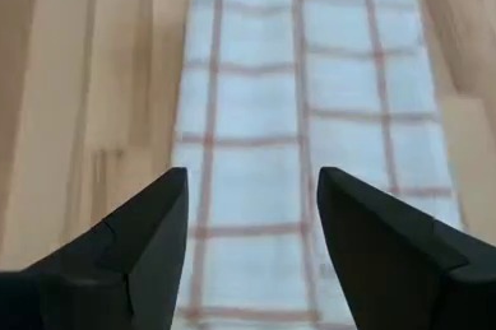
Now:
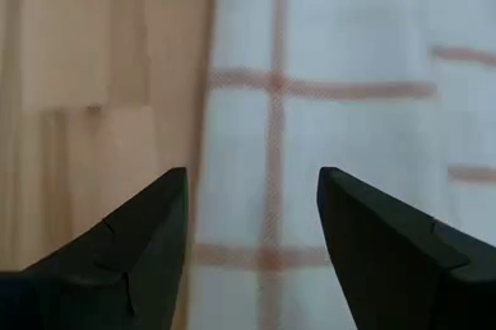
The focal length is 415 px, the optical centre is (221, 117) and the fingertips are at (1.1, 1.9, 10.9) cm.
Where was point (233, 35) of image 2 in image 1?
[187, 114]
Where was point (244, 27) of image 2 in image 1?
[192, 110]
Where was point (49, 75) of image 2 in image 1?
[98, 132]
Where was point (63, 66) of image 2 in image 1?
[105, 128]
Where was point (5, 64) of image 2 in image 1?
[78, 126]
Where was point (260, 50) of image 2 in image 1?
[200, 123]
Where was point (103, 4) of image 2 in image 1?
[127, 94]
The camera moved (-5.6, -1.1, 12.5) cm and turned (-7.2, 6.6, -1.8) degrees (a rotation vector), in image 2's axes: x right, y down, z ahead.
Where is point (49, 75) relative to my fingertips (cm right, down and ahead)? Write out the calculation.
Match in image 1: (98, 132)
Lens distortion: small
With the camera's turn undone = (98, 132) rotated by (7.2, -6.6, 1.8) degrees = (44, 74)
Shift in x = 44 - 49 = -5 px, too small to triangulate
Estimated depth: about 14.4 cm
Right of the camera = (x - centre x) * depth / focal length = (49 - 221) * 14.4 / 415 = -6.0 cm
Down from the camera = (y - centre y) * depth / focal length = (75 - 117) * 14.4 / 415 = -1.5 cm
From the fingertips = (right, down, depth) - fingertips = (-6.0, -1.5, 14.4) - (1.1, 1.9, 10.9) = (-7.1, -3.4, 3.5) cm
Between the fingers? no
